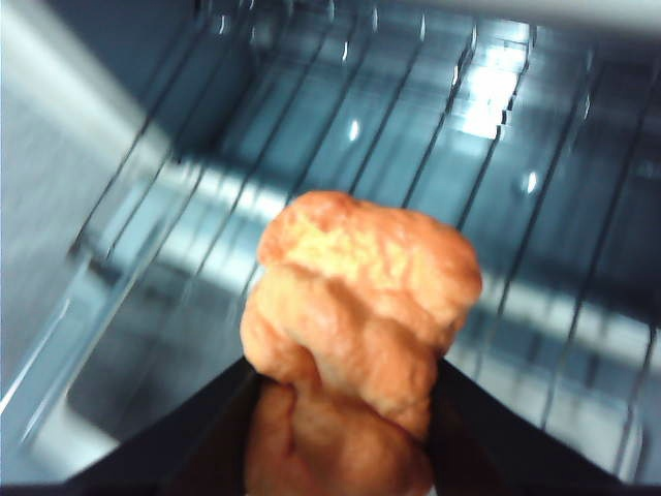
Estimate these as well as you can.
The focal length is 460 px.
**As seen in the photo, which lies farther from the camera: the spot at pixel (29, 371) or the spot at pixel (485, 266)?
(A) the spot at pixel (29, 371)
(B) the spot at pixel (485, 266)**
A

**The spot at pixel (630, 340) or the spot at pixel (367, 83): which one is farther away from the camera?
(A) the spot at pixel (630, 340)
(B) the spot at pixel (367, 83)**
B

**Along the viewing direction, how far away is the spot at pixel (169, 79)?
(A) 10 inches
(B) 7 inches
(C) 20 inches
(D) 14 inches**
A

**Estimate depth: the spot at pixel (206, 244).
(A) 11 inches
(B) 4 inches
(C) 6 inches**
A

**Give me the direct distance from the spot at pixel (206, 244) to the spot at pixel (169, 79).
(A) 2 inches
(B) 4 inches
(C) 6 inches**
B

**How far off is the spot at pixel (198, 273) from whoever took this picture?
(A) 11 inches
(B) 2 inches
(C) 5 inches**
A

